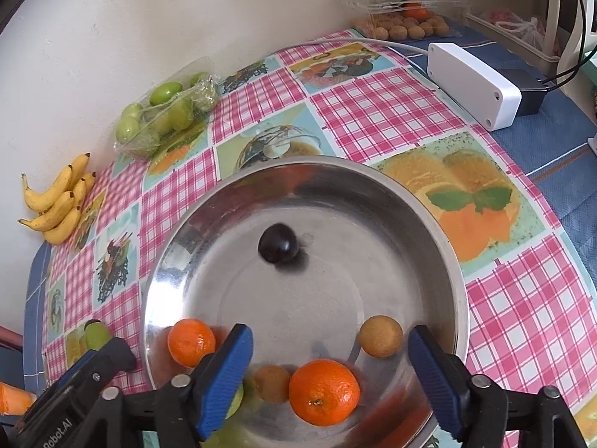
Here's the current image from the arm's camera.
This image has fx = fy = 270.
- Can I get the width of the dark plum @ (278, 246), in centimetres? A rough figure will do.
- 3cm.
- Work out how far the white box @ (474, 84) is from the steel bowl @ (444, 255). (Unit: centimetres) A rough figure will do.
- 18cm.
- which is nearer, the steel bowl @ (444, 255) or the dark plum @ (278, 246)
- The steel bowl.
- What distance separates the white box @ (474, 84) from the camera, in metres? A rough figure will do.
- 0.18m.
